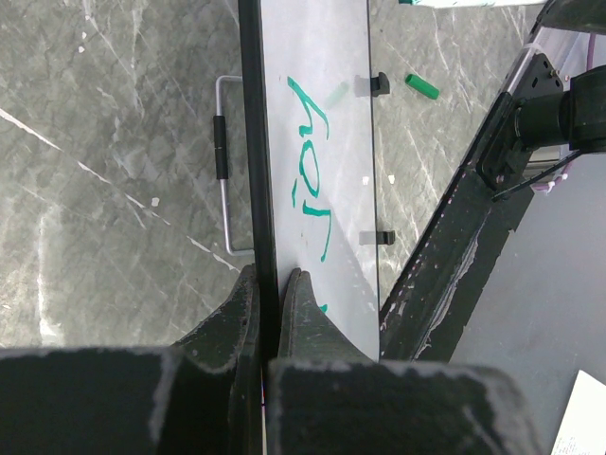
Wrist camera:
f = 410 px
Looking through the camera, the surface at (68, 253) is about 0.296 meters away.
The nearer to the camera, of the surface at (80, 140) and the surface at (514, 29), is the surface at (80, 140).
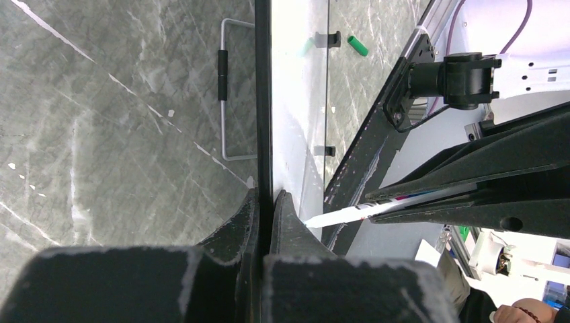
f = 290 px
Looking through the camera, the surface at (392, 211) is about 0.197 meters away.
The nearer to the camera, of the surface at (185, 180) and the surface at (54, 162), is the surface at (54, 162).
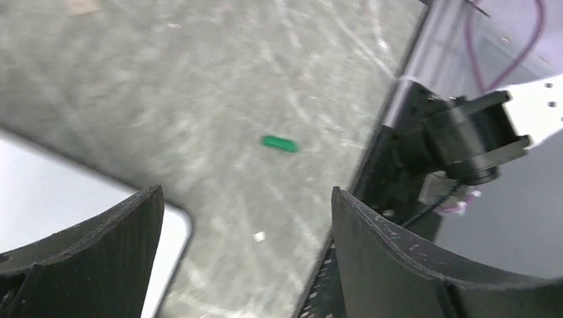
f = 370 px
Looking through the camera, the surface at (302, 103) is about 0.458 meters away.
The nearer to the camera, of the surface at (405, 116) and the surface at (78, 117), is the surface at (78, 117).
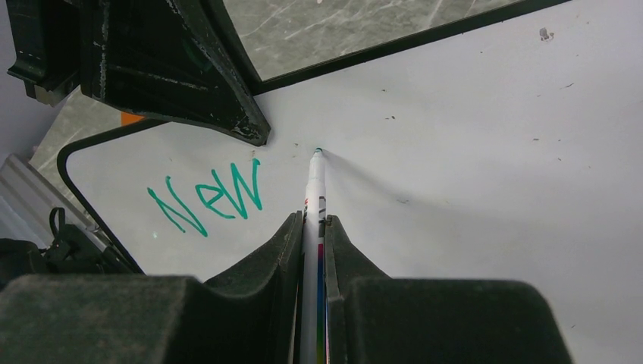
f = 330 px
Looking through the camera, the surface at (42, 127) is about 0.565 meters away.
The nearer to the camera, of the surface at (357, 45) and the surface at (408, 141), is the surface at (408, 141).
